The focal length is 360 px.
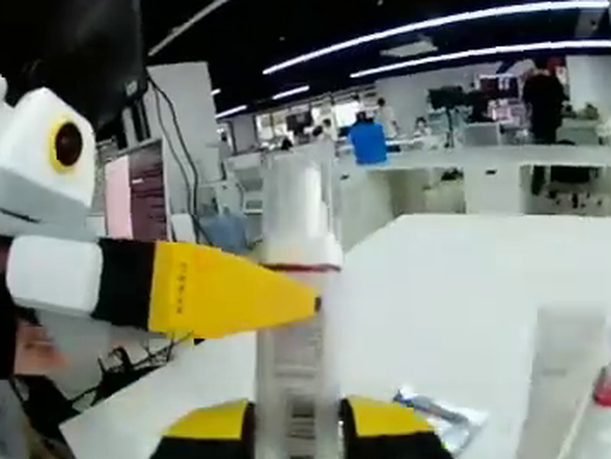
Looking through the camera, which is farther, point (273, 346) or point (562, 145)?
point (562, 145)

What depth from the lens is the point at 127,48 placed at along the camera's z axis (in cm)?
40.1

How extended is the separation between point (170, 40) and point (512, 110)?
431.1 cm

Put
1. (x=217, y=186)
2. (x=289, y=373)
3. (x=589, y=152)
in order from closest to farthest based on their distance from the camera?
(x=289, y=373) → (x=589, y=152) → (x=217, y=186)

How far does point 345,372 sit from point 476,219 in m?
0.774

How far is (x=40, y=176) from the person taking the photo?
12.5 centimetres

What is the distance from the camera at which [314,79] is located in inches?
214.41

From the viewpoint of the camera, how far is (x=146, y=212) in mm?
646

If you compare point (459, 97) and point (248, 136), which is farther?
point (248, 136)

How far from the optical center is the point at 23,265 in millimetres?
85

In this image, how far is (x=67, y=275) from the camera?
88 mm

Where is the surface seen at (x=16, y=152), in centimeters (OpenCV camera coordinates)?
(-11.9, -3.3, 11.0)

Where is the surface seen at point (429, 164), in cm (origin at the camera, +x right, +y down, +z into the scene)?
(89.7, -47.4, 246.5)

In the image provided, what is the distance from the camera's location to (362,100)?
5387mm

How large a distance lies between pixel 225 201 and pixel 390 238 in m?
3.039

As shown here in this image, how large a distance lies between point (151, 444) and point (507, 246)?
84.1 centimetres

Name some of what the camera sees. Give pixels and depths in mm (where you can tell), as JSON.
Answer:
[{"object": "small red-collared spray bottle", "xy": [610, 406]}, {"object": "white tube", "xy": [551, 389], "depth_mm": 200}]

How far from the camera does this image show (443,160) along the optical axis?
100.49 inches
